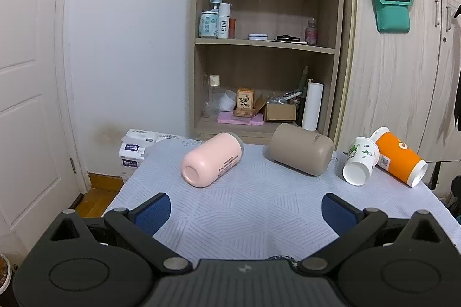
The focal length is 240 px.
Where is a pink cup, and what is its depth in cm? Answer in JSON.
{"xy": [220, 153], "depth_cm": 37.5}
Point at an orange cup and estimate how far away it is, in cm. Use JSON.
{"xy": [399, 160], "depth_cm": 40.2}
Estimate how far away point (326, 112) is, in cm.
80.1
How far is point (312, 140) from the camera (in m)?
0.402
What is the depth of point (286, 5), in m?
0.887
